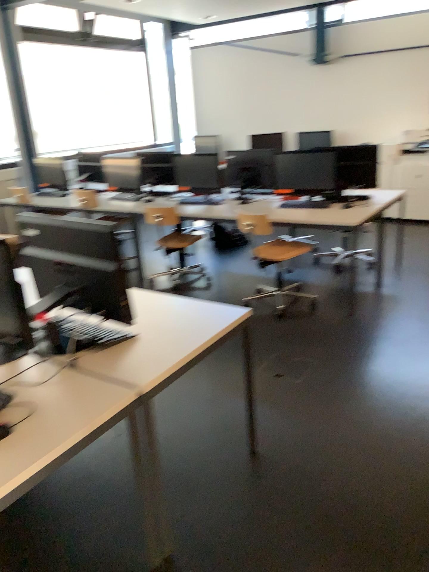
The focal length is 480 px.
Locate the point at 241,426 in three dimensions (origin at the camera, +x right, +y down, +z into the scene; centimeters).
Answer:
(15, 78, 252)

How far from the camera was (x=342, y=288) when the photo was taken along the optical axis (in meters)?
4.18

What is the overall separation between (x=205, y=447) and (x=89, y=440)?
110 cm

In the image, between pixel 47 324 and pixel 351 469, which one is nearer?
pixel 47 324

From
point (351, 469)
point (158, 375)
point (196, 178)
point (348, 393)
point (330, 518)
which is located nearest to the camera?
point (158, 375)

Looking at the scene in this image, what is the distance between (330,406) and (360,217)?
1670 millimetres

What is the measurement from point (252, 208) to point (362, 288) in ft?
4.08

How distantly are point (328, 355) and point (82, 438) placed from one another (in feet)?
7.02

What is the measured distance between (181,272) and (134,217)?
29.0 inches

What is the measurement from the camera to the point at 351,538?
5.89 feet

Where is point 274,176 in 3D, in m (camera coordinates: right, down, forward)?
(0.55, -0.92, 4.23)

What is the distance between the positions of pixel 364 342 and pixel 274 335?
64 centimetres

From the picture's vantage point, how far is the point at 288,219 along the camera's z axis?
3646 mm

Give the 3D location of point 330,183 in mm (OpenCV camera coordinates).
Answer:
(1019, -839, 4133)

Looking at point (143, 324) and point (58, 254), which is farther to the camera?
point (143, 324)

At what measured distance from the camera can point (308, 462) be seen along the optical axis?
7.23 ft

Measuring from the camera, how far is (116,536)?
1787 mm

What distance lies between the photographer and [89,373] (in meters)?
1.66

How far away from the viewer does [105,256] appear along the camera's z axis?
1.61m

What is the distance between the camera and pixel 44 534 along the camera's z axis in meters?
1.90

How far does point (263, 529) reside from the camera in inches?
73.2

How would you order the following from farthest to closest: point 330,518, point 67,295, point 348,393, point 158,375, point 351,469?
point 348,393 → point 351,469 → point 330,518 → point 67,295 → point 158,375

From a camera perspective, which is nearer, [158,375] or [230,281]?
[158,375]
